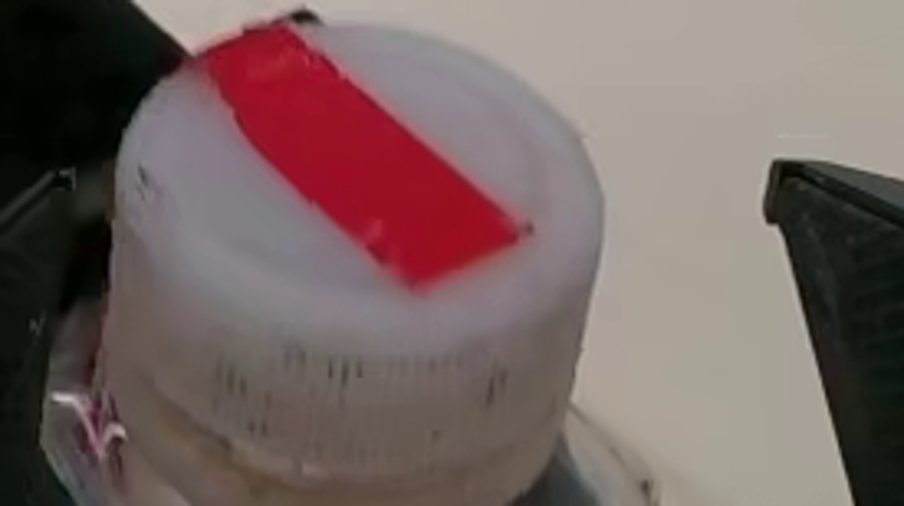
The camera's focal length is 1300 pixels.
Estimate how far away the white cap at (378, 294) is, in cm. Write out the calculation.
Physical span ~ 4.1 cm
Opposite edges: (112, 272), (587, 312)
Apparent span = sqrt((587 - 112)**2 + (312 - 272)**2) = 477 px
Distance = focal length * physical span / apparent span = 1300 * 4.1 / 477 = 11.2 cm
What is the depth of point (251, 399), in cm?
10.6
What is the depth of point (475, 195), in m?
0.112
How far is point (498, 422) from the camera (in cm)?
10.9
